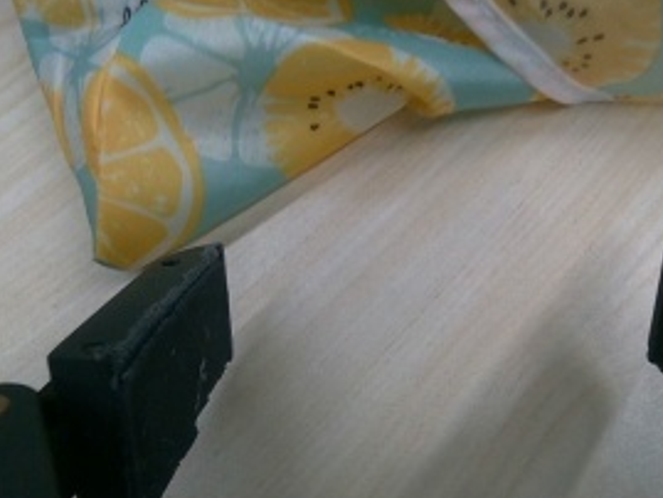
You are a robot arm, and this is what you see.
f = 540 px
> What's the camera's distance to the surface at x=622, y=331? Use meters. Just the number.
0.106
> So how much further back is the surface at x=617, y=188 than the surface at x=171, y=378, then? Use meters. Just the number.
0.044
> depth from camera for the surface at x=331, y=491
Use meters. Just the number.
0.100
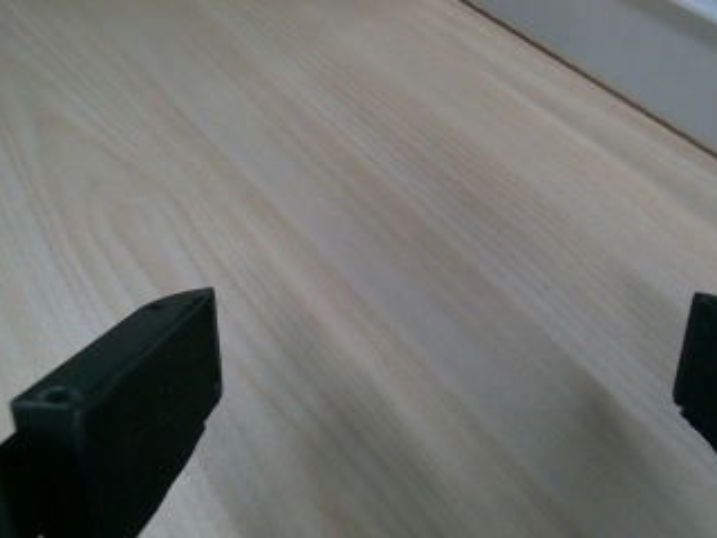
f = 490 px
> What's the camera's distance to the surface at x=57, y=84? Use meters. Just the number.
0.179
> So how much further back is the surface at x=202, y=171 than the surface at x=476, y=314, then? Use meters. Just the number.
0.031
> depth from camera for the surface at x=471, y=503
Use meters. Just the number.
0.106
